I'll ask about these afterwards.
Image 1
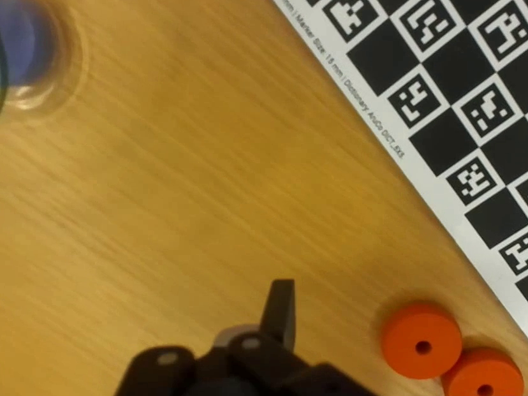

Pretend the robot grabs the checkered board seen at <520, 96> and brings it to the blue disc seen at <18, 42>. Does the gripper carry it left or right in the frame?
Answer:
Left.
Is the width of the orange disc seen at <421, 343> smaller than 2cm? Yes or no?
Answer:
No.
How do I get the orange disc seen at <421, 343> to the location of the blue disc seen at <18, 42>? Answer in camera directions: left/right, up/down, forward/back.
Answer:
Left: 15.5cm / up: 12.1cm / back: 4.8cm.
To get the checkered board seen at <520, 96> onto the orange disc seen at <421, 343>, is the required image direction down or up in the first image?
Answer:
Down.
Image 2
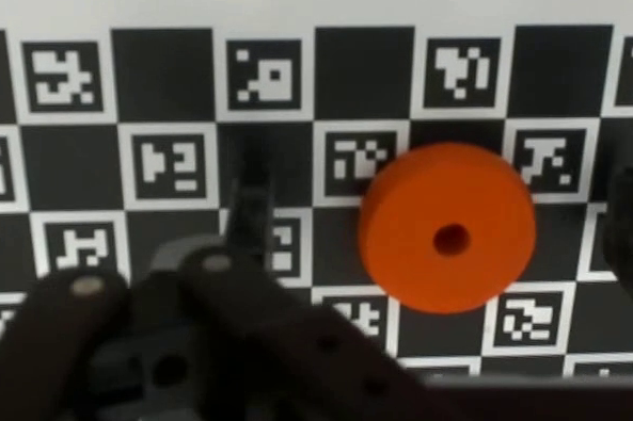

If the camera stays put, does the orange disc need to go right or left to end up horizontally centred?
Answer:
Left.
